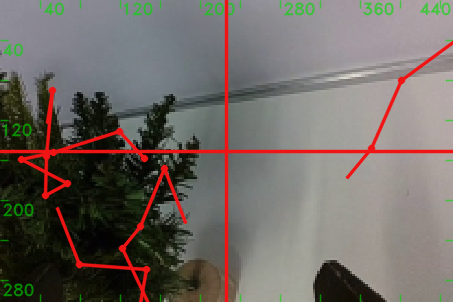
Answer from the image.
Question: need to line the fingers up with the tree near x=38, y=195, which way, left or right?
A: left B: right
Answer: A

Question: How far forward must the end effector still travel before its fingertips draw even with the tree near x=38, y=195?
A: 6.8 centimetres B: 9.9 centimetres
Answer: A

